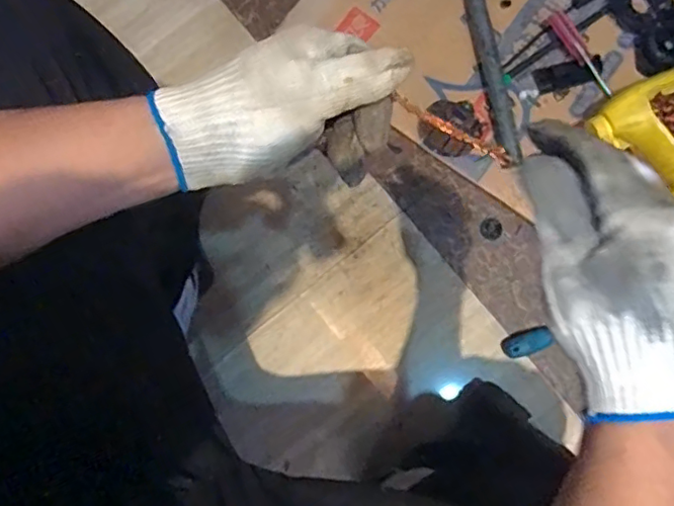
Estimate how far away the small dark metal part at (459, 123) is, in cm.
79.1
